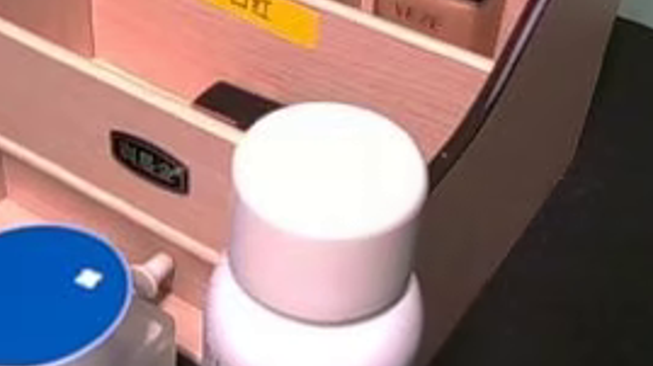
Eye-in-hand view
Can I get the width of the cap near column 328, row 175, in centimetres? 3.3cm
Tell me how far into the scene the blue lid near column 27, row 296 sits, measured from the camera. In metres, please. 0.256m
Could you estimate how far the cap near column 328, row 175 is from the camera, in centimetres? 17.1cm
